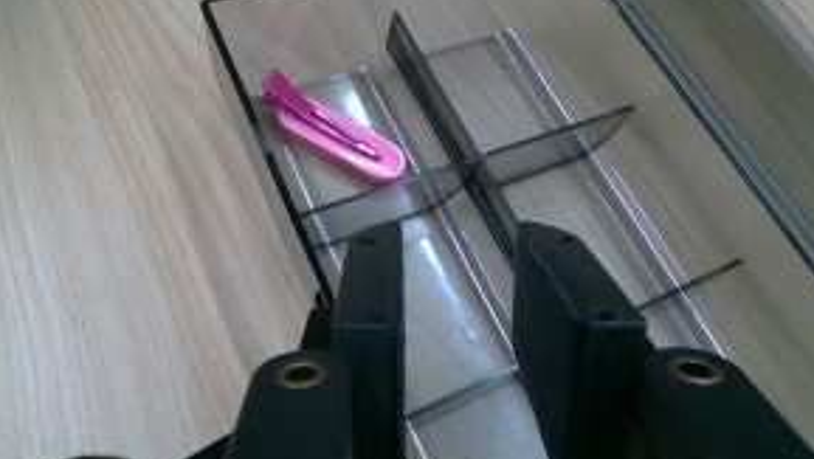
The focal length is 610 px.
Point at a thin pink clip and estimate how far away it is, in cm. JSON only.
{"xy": [345, 139], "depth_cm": 19.8}
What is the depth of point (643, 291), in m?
0.20
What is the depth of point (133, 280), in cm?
17.6
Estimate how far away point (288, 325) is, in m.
0.18
